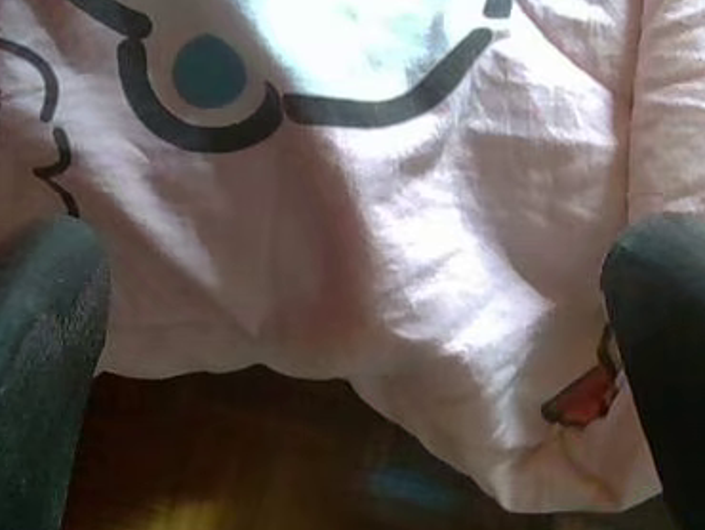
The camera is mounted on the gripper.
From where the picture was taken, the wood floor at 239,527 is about 676 mm away.
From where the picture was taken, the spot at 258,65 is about 265 mm away.
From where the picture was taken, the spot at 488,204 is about 288 mm away.
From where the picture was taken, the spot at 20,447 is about 69 mm away.
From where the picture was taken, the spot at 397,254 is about 273 mm away.
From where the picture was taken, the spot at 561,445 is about 305 mm away.
